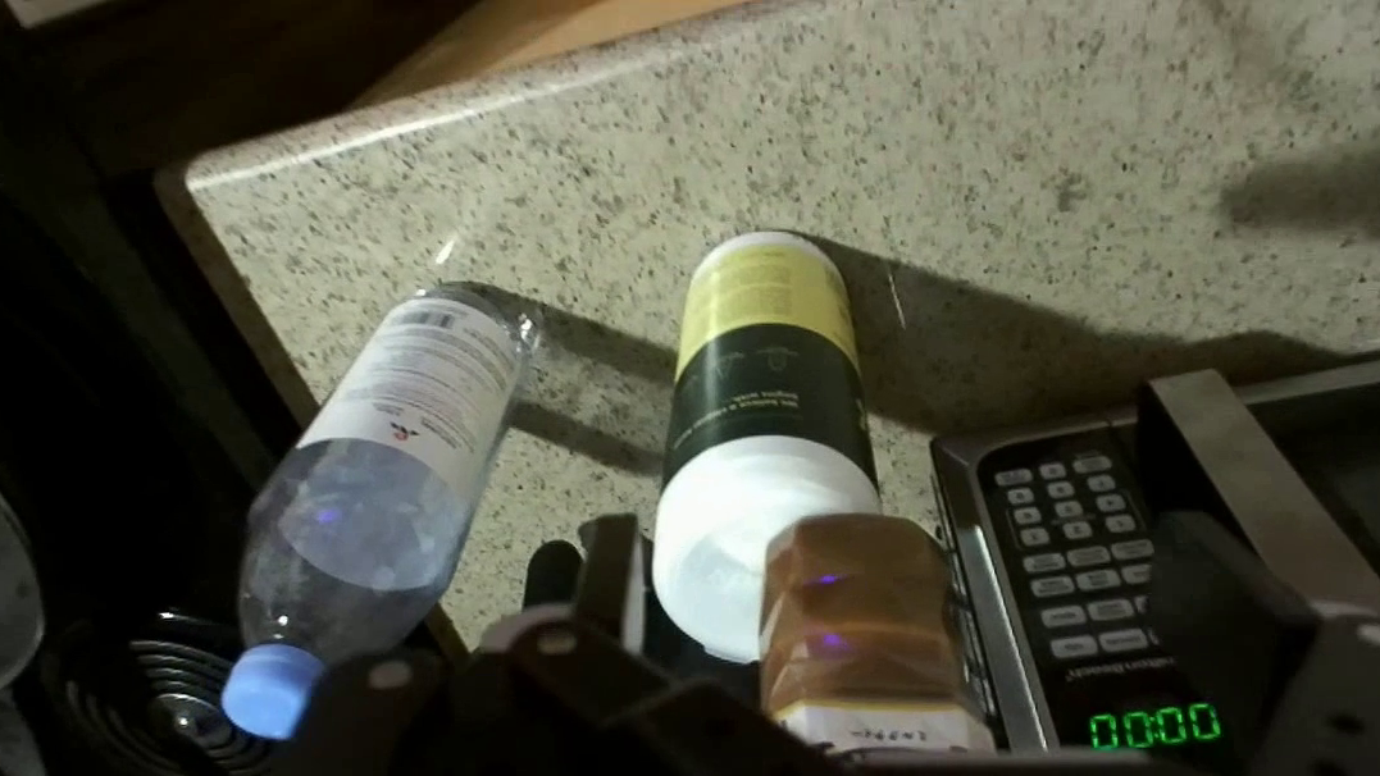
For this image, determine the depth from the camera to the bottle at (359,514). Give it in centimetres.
36.2
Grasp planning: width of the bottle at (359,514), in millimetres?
77
